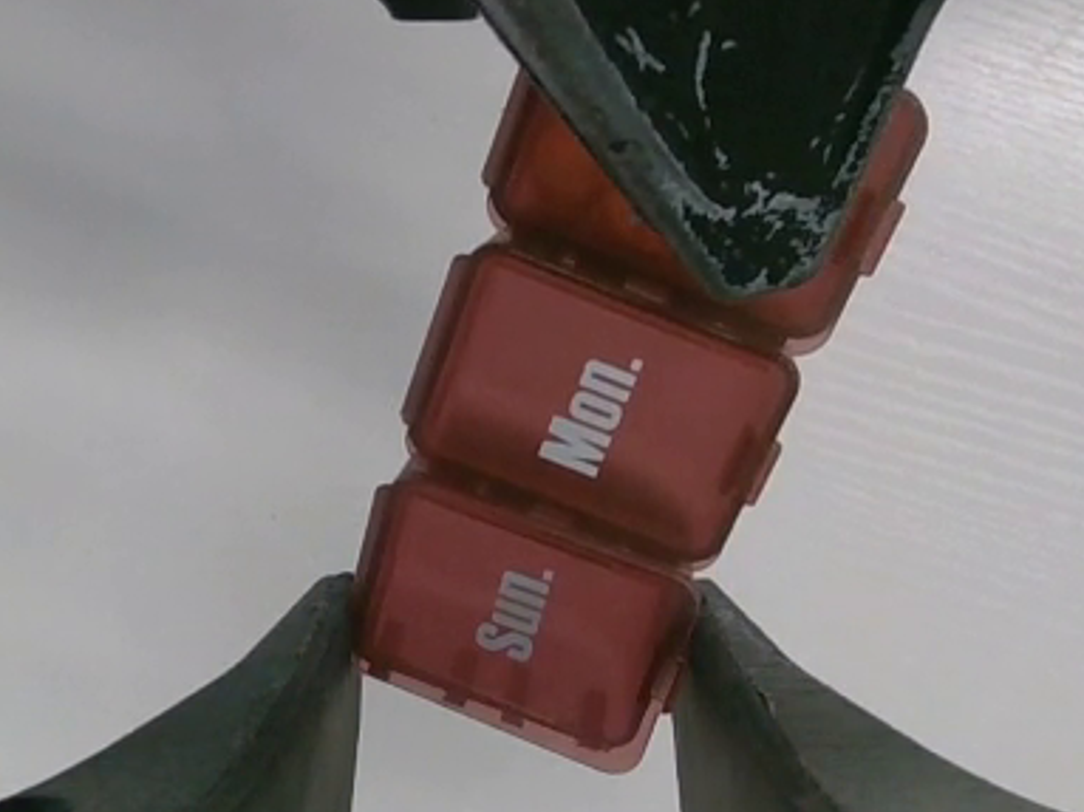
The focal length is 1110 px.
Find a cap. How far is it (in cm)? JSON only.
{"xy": [508, 621], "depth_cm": 13.0}
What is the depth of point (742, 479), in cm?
12.2
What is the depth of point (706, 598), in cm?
13.1
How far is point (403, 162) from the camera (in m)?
0.327
